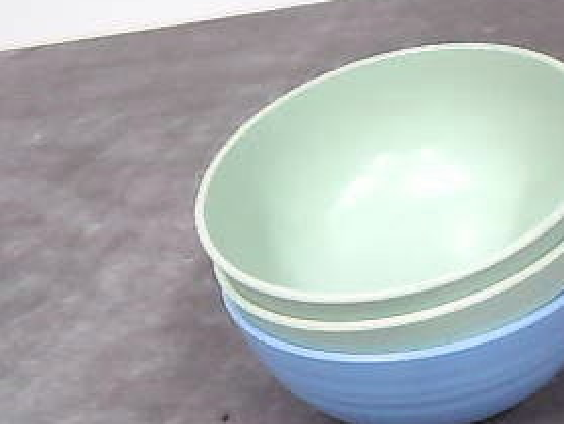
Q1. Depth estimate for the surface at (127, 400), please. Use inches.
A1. Roughly 14.6 inches.

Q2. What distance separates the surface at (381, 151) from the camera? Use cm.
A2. Looks like 37.0 centimetres.

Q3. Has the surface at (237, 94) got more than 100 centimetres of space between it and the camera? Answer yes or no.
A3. No

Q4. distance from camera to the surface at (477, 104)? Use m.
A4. The surface at (477, 104) sits about 0.341 metres away.

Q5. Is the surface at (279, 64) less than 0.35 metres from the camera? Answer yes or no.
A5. No

